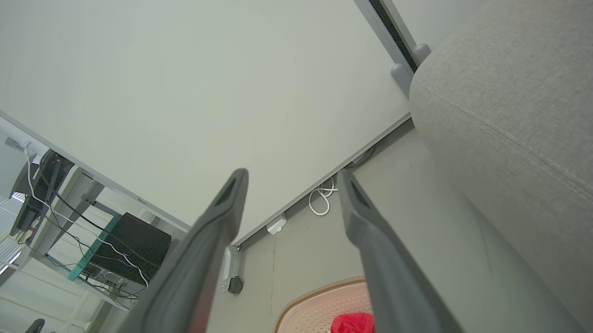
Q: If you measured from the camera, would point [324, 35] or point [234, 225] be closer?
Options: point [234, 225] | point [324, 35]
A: point [234, 225]
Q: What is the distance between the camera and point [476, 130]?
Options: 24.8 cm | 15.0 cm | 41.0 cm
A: 24.8 cm
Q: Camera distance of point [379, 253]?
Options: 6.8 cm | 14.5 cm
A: 6.8 cm
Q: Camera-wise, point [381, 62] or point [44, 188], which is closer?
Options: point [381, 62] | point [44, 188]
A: point [381, 62]
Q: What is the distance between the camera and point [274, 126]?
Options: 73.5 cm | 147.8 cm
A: 73.5 cm
